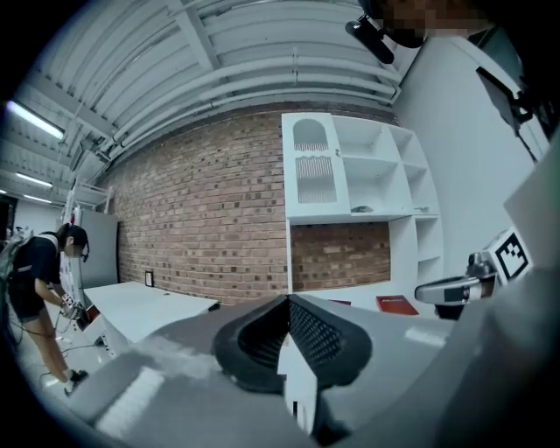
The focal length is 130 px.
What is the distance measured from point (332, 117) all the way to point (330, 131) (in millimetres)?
159

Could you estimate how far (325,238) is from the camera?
2.829 ft

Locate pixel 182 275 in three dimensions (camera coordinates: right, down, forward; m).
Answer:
(-0.811, 0.389, 0.886)

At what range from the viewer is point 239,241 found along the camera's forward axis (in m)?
0.898

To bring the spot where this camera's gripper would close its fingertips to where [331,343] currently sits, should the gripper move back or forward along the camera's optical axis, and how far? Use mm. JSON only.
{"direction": "back", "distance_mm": 56}

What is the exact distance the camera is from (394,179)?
64.9 centimetres

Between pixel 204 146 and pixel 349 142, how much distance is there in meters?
1.262

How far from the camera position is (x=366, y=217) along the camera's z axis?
0.624 m

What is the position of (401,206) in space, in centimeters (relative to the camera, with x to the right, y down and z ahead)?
(70.1, -12.6, 62.0)

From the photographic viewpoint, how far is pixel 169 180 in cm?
100.3

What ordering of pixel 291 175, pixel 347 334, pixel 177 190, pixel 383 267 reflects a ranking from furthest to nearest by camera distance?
pixel 177 190 → pixel 383 267 → pixel 291 175 → pixel 347 334

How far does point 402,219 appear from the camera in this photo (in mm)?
632

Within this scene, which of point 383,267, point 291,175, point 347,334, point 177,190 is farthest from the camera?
point 177,190

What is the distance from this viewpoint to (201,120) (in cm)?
108.3

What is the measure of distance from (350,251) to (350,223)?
0.637 ft

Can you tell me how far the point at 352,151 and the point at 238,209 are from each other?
3.135 ft

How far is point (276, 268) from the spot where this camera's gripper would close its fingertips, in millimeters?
787

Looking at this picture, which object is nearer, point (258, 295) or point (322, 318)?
point (322, 318)

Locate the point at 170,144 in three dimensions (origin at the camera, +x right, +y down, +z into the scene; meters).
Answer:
(-1.259, -0.928, 1.069)

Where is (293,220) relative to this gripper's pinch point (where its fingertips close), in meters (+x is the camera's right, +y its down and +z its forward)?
(0.049, -0.086, 0.556)

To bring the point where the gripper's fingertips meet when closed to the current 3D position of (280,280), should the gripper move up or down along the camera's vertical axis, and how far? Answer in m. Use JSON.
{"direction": "down", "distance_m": 0.306}

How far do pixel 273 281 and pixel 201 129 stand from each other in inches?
63.36

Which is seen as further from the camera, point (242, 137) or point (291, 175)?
point (242, 137)

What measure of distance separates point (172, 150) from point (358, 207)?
5.855 feet

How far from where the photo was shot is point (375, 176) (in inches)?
30.28

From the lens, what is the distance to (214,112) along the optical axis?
3.525 feet
